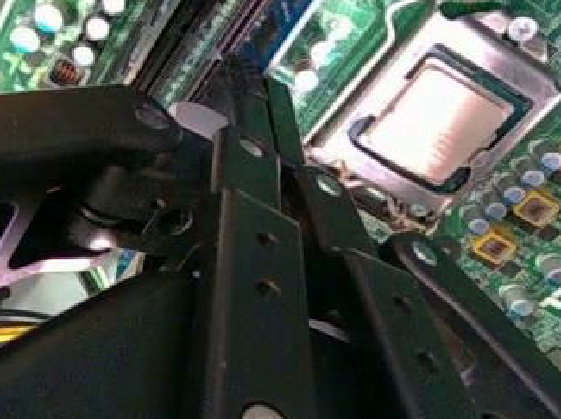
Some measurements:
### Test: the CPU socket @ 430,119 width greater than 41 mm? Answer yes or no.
Yes

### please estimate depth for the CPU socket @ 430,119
19 cm

